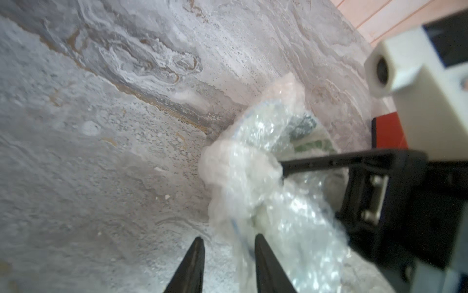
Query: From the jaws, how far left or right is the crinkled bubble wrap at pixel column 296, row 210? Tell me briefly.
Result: Best guess: 4.1 cm right.
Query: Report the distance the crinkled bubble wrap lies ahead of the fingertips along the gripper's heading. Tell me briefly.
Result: 1.3 cm or so.
